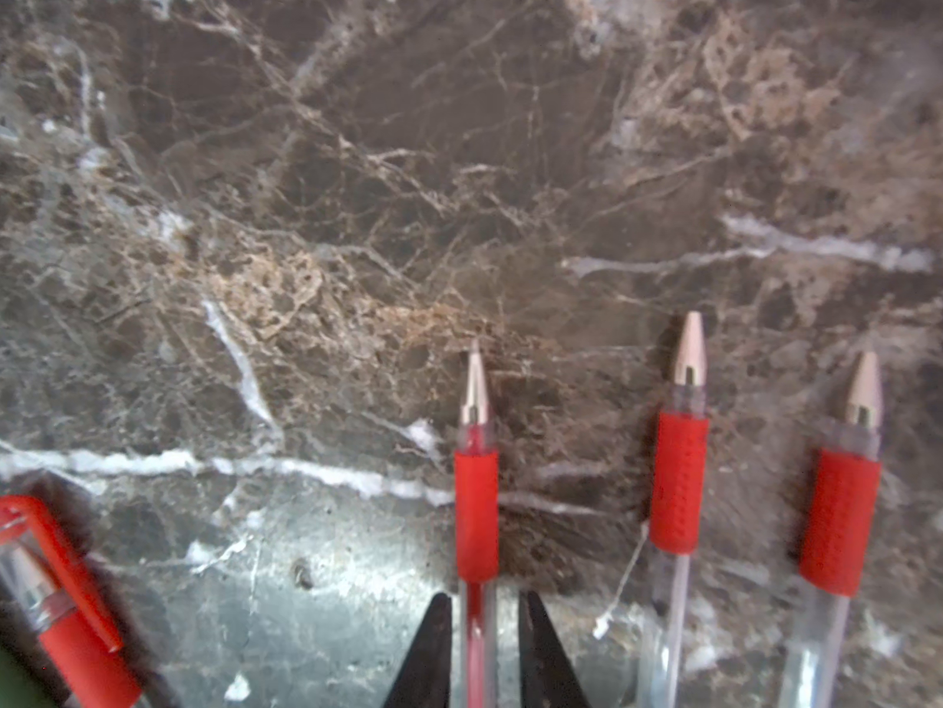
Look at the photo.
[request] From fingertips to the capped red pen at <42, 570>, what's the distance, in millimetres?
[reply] 120 millimetres
